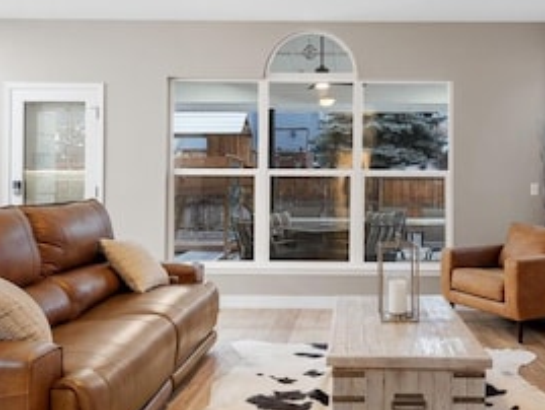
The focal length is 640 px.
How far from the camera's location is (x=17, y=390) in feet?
7.73

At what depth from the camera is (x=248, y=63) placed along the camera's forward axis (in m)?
6.15

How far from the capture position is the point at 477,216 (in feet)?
19.5

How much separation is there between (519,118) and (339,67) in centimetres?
181

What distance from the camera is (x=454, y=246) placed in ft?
19.7

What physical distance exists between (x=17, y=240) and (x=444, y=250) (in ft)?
11.6

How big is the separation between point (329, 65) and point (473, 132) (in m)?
1.54

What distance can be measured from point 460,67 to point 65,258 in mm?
3911

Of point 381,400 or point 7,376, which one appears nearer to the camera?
point 7,376

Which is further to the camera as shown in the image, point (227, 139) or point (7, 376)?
point (227, 139)

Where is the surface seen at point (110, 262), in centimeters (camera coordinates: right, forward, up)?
(-104, 440, -37)

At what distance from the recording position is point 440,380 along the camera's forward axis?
9.11ft

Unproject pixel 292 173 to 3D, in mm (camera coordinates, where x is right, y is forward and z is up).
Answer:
(229, 6297, 318)

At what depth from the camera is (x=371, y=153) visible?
619 centimetres

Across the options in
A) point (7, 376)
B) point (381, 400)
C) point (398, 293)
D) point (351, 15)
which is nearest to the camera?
point (7, 376)

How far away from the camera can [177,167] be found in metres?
6.44

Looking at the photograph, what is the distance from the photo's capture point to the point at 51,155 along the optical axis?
6.55 meters

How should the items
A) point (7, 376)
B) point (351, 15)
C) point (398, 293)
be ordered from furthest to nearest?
point (351, 15), point (398, 293), point (7, 376)

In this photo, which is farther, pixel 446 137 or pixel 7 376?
pixel 446 137

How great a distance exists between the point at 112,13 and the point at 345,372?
4444 millimetres

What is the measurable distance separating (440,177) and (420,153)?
31 cm

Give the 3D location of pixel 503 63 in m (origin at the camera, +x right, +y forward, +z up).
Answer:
(2.23, 5.82, 1.35)

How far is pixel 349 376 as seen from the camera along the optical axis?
283 cm
